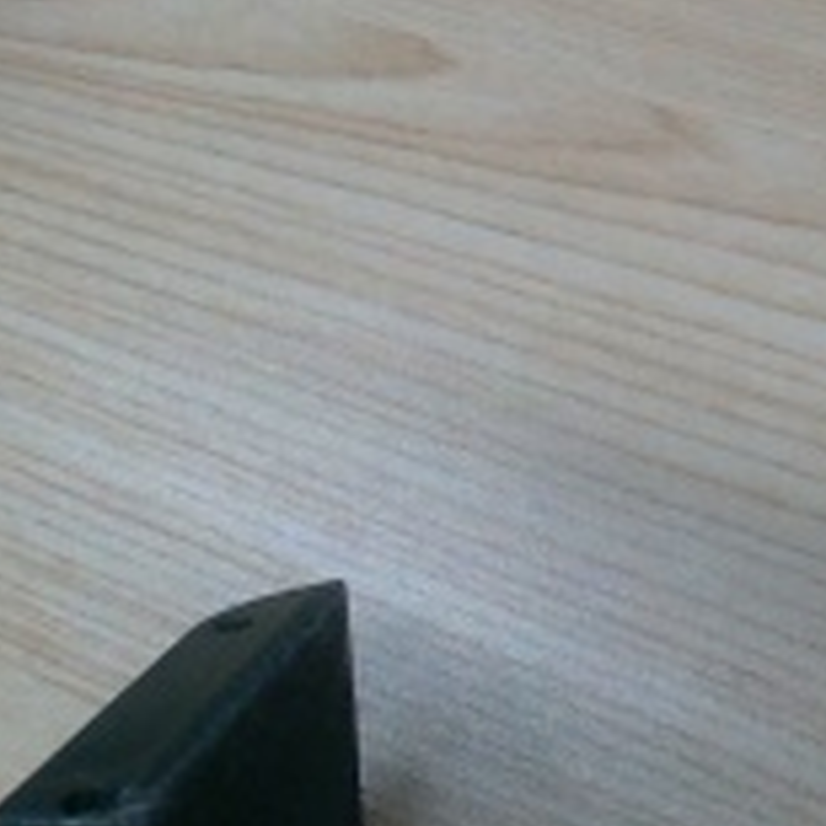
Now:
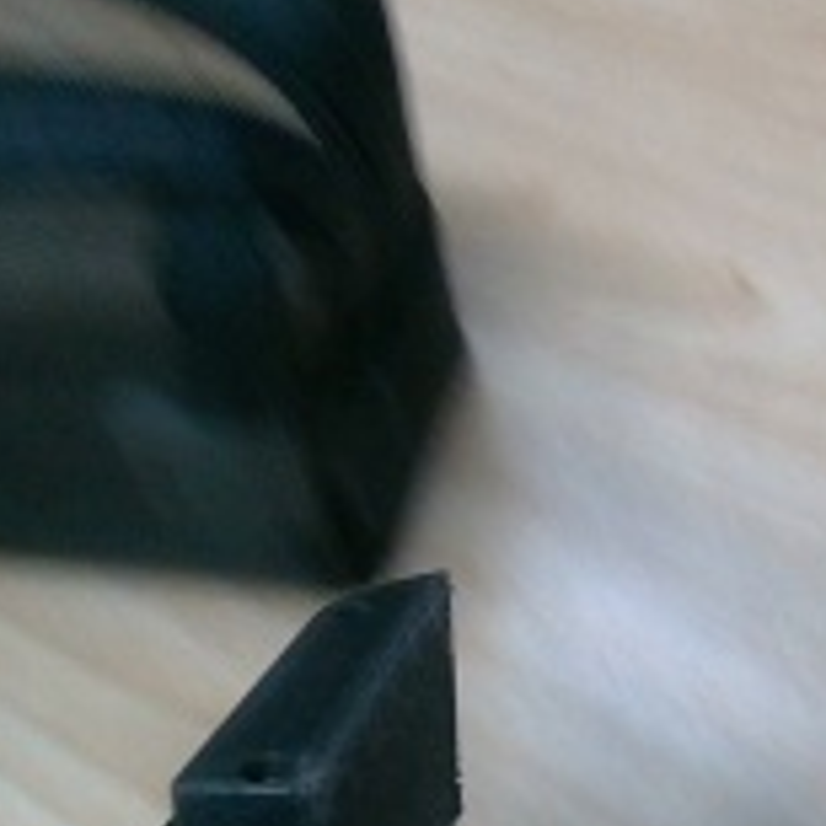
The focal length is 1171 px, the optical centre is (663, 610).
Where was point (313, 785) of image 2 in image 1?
on the gripper
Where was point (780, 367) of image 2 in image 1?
[151, 33]
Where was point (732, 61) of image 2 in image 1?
out of view
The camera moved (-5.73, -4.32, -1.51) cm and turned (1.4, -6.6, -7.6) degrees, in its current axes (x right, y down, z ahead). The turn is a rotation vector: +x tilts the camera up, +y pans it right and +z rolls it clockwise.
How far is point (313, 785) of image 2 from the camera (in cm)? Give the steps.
In image 1: it moves with the camera, so can't triangulate
Depth by eye ≈ 6.8 cm
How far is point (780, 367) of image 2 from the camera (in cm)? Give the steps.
In image 1: (151, 33)
Lens distortion: small
Without the rotation = (151, 33) rotated by (-1.4, 6.6, 7.6) degrees = (383, 39)
Parallax in x = 383 − 780 = -397 px
Pixels from centre = 383 − 663 = -280 px
Depth = (focal length × move right − pixels from centre × move ahead) ÷ parallax = (1171 × (-5.73) − (-280) × (-1.51)) ÷ (-397) = (-6709.83 − 422.8) ÷ (-397) = -7132.63 ÷ (-397) = 18.0 cm
